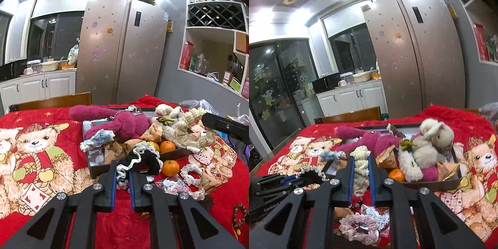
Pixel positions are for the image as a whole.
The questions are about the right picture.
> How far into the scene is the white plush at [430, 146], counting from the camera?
Depth: 217 millimeters.
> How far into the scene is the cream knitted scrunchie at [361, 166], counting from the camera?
Depth: 113 millimeters.
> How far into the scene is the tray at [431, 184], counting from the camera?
Depth: 175 millimeters.
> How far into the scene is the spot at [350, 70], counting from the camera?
Depth: 2080 millimeters.
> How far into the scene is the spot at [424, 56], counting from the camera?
Depth: 888 millimeters.
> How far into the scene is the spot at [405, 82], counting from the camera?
Depth: 1090 millimeters.
